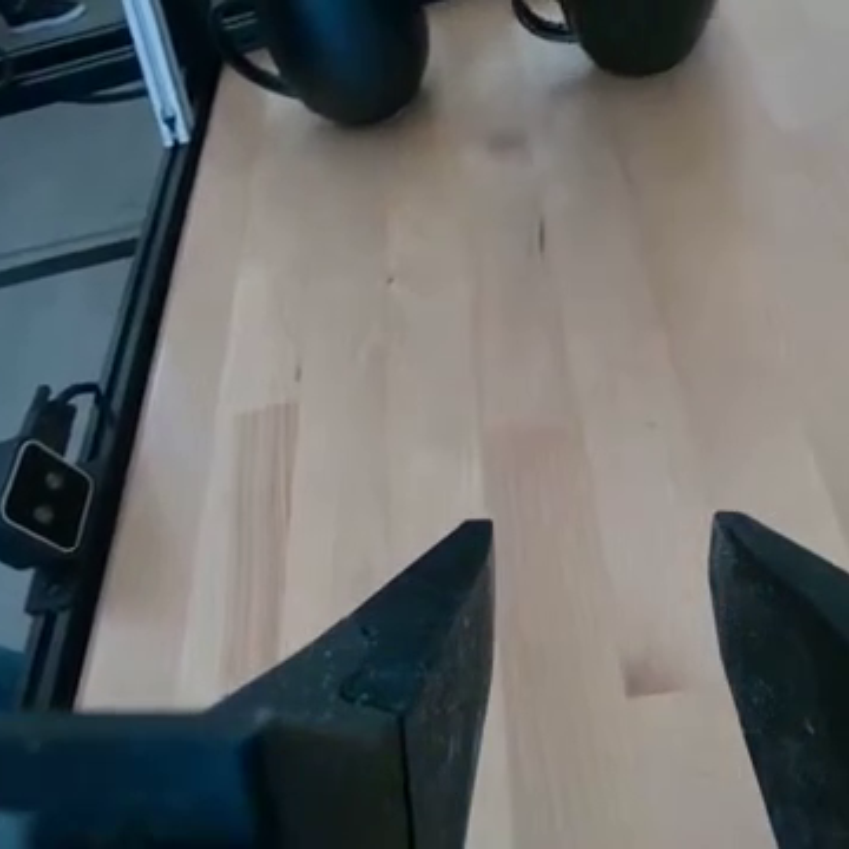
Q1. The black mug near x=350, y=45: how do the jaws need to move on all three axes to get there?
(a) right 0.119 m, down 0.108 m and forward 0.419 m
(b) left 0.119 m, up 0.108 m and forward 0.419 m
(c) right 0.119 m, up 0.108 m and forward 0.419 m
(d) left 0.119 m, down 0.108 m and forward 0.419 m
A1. b

